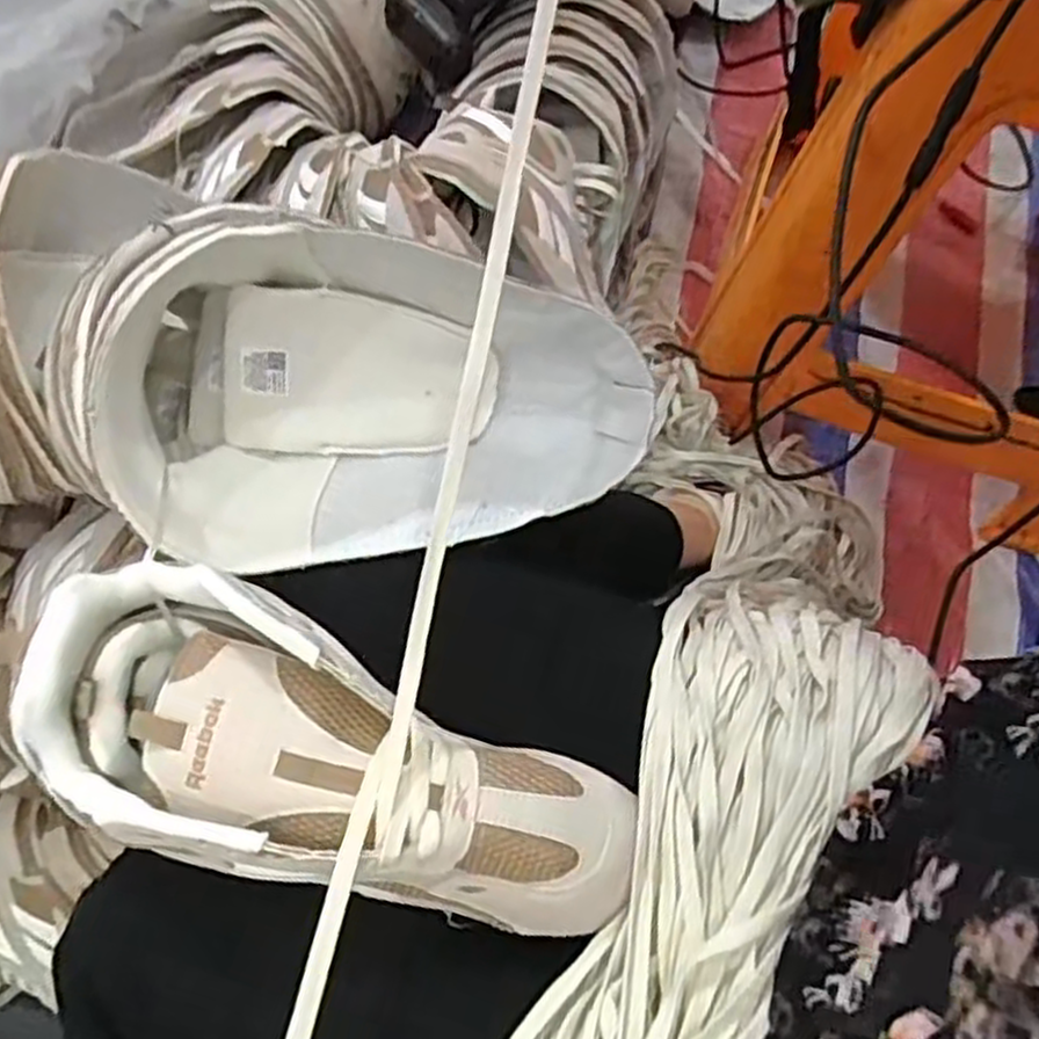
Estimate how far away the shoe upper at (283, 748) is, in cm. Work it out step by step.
Opposite edges: (16, 670), (636, 826)
Actual size ≈ 27.4 cm
Size in the image = √((636 − 16)² + (826 − 670)²) = 639 px
Focal length ≈ 880 px
Distance = focal length × actual size / size in the image = 880 × 27.4 / 639 = 37.7 cm
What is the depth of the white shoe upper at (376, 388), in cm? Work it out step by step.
Opposite edges: (92, 413), (653, 384)
Actual size ≈ 28.3 cm
Size in the image = √((653 − 92)² + (413 − 384)²) = 562 px
Distance = focal length × actual size / size in the image = 880 × 28.3 / 562 = 44.3 cm
